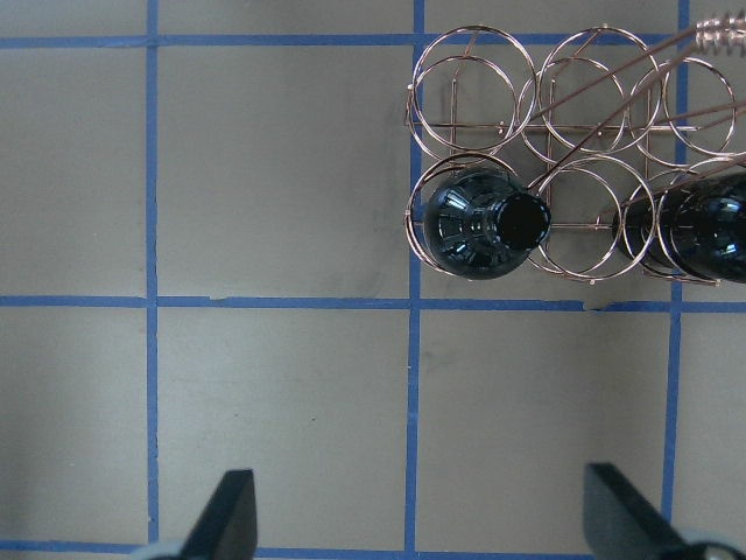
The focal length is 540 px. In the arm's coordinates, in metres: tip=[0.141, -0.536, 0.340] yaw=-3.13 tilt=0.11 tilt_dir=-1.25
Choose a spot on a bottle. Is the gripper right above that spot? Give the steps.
Bottle: pixel (483, 224)
Where the gripper would land: (402, 346)
Gap right in the image ≈ 0.038 m
Gap up in the image ≈ 0.086 m
Image right, in the arm's axes = (cos(yaw), sin(yaw)) = (cos(-3.13), sin(-3.13)) = (-1.000, -0.012)
Image up, in the arm's axes = (-sin(yaw), cos(yaw)) = (0.012, -1.000)
Move = gap right × image right + gap up × image up = 0.038 × (-1.000, -0.012) + 0.086 × (0.012, -1.000) = (-0.037, -0.086) m
Target = tip + move = (0.141, -0.536) + (-0.037, -0.086) = (0.104, -0.622) m
Length of the move = √((-0.037)² + (-0.086)²) = 0.094 m
Lined up (within 0.02 m)? 0.094 ≥ 0.02, so no
